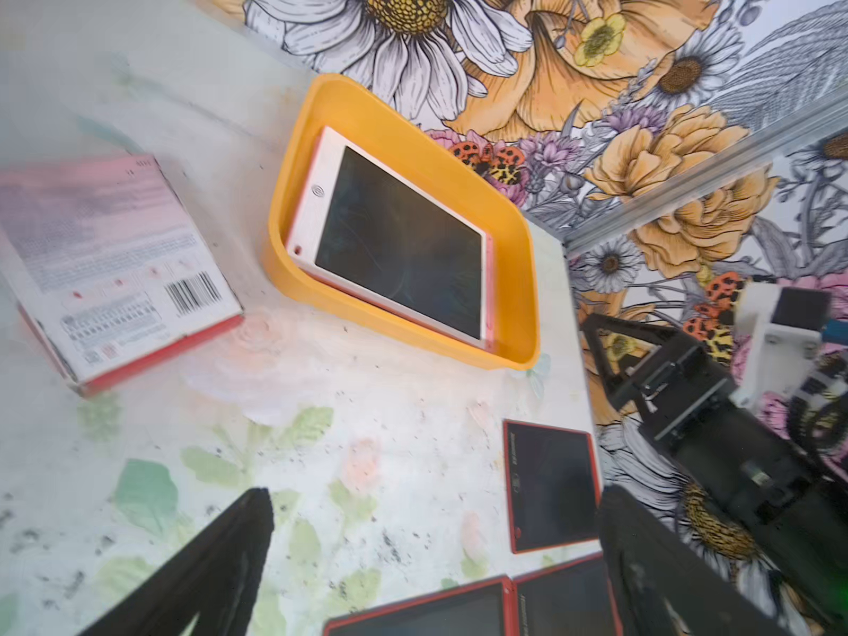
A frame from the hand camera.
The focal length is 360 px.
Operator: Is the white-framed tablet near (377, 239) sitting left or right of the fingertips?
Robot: Left, that's it.
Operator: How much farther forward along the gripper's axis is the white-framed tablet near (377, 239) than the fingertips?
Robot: About 0.342 metres along the axis.
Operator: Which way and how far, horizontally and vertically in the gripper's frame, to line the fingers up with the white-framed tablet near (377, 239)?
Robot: Move the gripper 0.072 metres left and 0.033 metres down.
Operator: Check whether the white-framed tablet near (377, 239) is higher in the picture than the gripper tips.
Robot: Yes.
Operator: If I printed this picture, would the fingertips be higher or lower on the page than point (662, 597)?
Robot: In the picture, the fingertips appear higher than point (662, 597).
